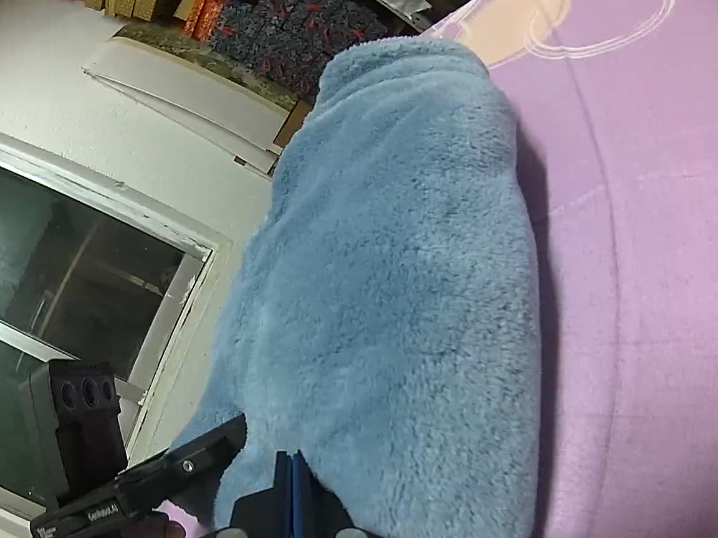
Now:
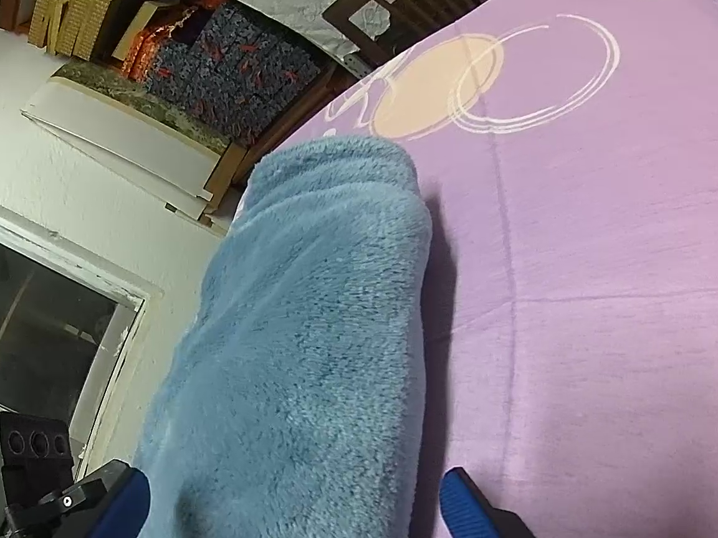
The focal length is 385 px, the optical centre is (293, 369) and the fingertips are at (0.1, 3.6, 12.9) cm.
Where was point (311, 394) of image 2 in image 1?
[439, 230]
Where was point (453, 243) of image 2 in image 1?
[538, 146]
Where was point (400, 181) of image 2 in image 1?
[478, 74]
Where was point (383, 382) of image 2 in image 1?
[506, 222]
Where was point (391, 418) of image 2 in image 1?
[520, 256]
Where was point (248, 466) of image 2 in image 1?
[381, 307]
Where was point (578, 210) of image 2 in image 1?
[654, 112]
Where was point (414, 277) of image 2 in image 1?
[515, 145]
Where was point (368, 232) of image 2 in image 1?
[464, 101]
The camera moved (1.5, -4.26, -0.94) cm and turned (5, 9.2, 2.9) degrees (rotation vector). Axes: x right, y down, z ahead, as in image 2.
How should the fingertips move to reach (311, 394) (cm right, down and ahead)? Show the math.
Same point in image 1: (439, 230)
Lens distortion: too large to triangulate
Estimated depth ~ 12.5 cm
Right of the camera = (x - centre x) * depth / focal length = (311 - 293) * 12.5 / 385 = 0.6 cm
Down from the camera = (y - centre y) * depth / focal length = (394 - 369) * 12.5 / 385 = 0.8 cm
From the fingertips = (right, down, depth) - fingertips = (0.6, 0.8, 12.5) - (0.1, 3.6, 12.9) = (0.5, -2.8, -0.4) cm
Is that point where the fingertips would close? no
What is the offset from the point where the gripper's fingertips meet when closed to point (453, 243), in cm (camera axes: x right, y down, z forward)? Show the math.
Same point in image 1: (538, 146)
Lens distortion: too large to triangulate
Estimated depth ~ 17.4 cm
Right of the camera ~ 8.0 cm
Down from the camera ~ -6.4 cm
From the fingertips = (right, down, depth) - fingertips = (8.0, -6.4, 17.4) - (0.1, 3.6, 12.9) = (7.9, -10.0, 4.5) cm
Is that point where the fingertips would close? no
